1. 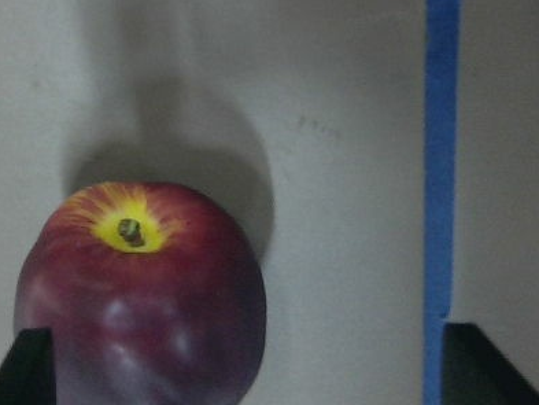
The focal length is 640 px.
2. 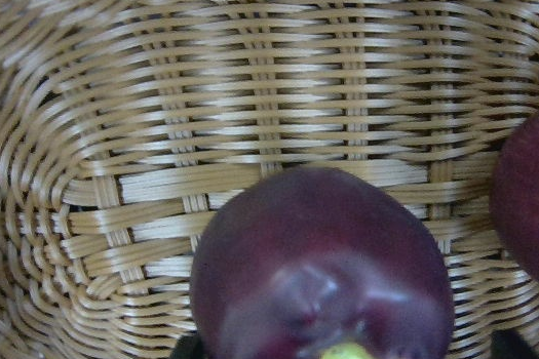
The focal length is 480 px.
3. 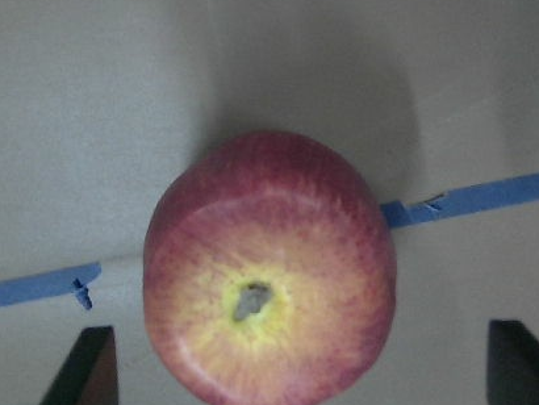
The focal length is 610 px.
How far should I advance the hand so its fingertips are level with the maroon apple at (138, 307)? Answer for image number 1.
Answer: Roughly 0.014 meters ahead of the tips.
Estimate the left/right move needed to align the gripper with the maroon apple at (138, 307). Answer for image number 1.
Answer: About 0.028 meters to the left, I think.
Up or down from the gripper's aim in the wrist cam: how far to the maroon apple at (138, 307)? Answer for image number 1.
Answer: Approximately 0.002 meters up.
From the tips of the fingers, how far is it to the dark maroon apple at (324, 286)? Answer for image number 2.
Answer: 0.058 meters in a straight line.
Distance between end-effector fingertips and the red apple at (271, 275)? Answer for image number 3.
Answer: 0.022 meters away.
